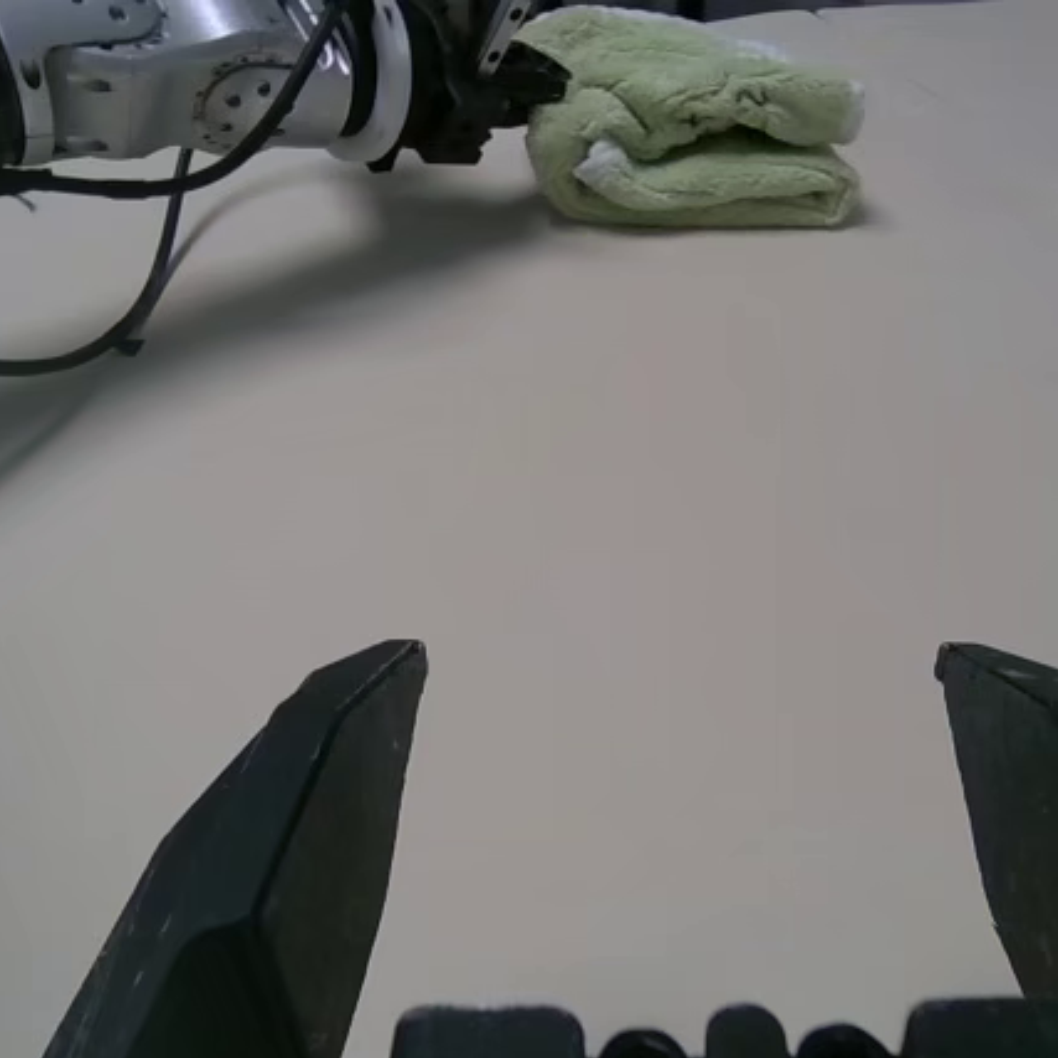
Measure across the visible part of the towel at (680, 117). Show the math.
Real size ≈ 14.9 cm
Edge pixels: (533, 117), (861, 117)
Size in the image = 861 − 533 = 328 px
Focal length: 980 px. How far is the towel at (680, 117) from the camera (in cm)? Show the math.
Distance = focal length × real size / size in the image = 980 × 14.9 / 328 = 44.5 cm
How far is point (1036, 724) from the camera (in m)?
0.097
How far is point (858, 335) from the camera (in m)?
0.401
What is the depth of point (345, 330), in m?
0.381
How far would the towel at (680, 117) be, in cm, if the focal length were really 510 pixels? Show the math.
Distance = focal length × real size / size in the image = 510 × 14.9 / 328 = 23.2 cm
